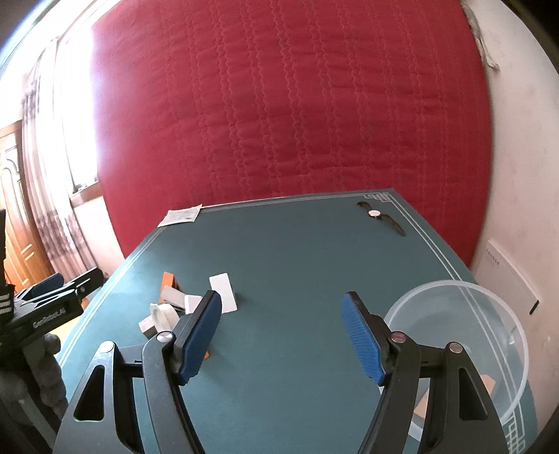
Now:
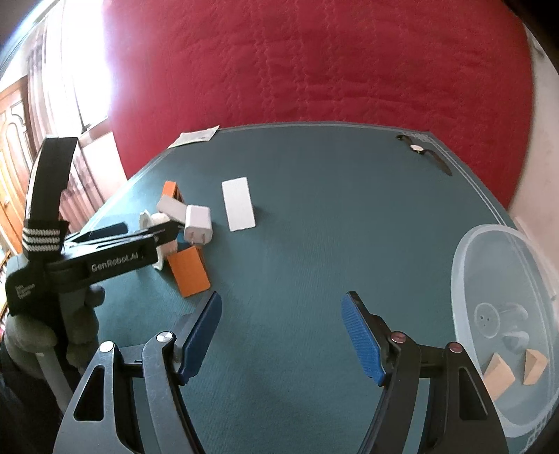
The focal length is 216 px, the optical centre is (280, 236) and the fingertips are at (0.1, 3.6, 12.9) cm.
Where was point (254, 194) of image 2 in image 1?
[235, 282]
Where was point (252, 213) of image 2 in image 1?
[234, 299]
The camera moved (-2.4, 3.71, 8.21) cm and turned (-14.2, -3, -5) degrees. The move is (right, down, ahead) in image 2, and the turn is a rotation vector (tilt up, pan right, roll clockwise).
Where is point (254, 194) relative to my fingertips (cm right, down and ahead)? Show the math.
Same point in image 1: (235, 282)
Lens distortion: small
Without the rotation = (235, 282) rotated by (14.2, 3, 5) degrees = (246, 224)
Disparity in y = 224 − 194 = 30 px
Pixels from centre = 224 − 236 = -12 px
Depth = (focal length × move down − pixels from centre × move ahead) ÷ disparity = (216 × 3.71 − (-12) × 8.21) ÷ 30 = (801.36 − (-98.52)) ÷ 30 = 899.88 ÷ 30 = 30.0 cm
Right of the camera ≈ -3.7 cm
Down from the camera ≈ -6.0 cm
Offset = (right, down, depth) − fingertips = (-3.7, -6.0, 30.0) − (0.1, 3.6, 12.9) = (-3.8, -9.6, 17.1) cm
Is that point where the fingertips would close? no
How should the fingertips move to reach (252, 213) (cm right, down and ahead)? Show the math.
Same point in image 1: (234, 299)
Lens distortion: too large to triangulate
Depth by eye ≈ 24.0 cm
Right of the camera = (x − centre x) × depth ÷ focal length = (252 − 280) × 24.0 ÷ 216 = -3.1 cm
Down from the camera = (y − centre y) × depth ÷ focal length = (213 − 236) × 24.0 ÷ 216 = -2.6 cm
Offset = (right, down, depth) − fingertips = (-3.1, -2.6, 24.0) − (0.1, 3.6, 12.9) = (-3.2, -6.2, 11.1) cm
Is that point where the fingertips would close? no
